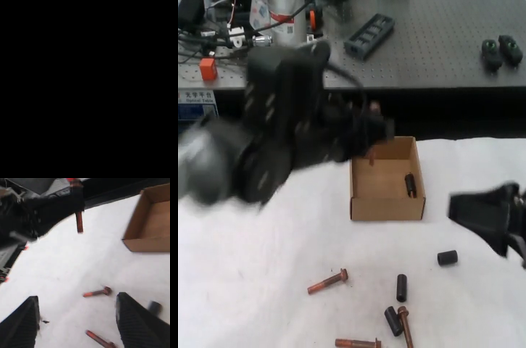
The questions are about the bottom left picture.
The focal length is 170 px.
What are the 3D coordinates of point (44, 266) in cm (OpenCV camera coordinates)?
(-14.1, 1.3, 59.3)

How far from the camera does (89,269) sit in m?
0.455

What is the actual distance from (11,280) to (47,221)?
20.36 inches

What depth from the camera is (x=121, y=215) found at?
49.1cm

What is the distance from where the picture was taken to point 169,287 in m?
0.315

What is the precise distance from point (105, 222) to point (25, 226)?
324mm

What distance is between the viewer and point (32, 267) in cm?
63.7

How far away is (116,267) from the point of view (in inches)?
15.90

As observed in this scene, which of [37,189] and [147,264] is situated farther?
[37,189]

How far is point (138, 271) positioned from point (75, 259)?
20.4 centimetres

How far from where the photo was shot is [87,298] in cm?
40.9

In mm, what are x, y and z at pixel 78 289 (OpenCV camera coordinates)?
(-17, 66, 441)

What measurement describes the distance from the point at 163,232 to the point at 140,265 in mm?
87

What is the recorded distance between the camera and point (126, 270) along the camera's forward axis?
1.265ft

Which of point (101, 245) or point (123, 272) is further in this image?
point (101, 245)

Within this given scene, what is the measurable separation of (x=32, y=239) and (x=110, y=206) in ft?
1.201

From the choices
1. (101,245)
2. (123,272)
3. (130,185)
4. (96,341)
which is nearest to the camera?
(96,341)

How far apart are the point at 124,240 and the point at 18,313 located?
310mm

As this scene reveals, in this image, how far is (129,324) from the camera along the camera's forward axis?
99mm

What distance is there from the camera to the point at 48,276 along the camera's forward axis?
21.63 inches

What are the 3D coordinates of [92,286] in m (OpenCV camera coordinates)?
(0.019, 0.056, 0.418)

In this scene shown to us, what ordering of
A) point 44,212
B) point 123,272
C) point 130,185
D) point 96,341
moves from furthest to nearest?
1. point 130,185
2. point 123,272
3. point 96,341
4. point 44,212

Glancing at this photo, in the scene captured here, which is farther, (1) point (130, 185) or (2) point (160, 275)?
(1) point (130, 185)
